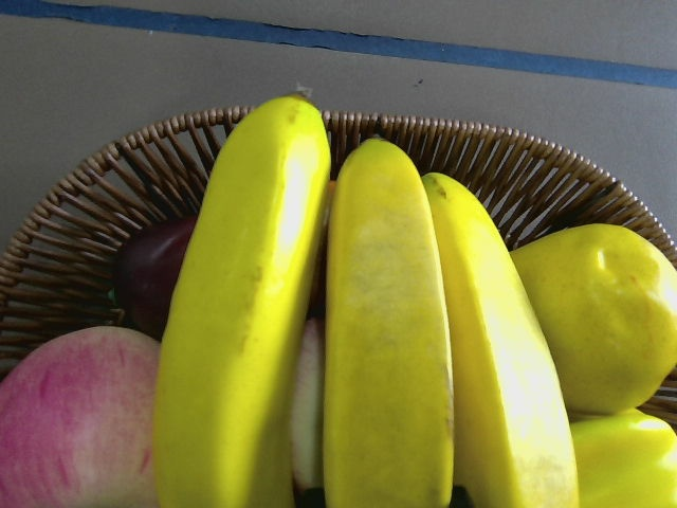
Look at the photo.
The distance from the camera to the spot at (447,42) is 25.5 cm.
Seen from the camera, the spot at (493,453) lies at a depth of 14.9 cm.
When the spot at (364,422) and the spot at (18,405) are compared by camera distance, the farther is the spot at (18,405).
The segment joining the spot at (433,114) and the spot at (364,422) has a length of 17.7 cm.
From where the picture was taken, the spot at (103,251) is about 22.0 cm away.
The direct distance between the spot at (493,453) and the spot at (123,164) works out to 17.9 cm.
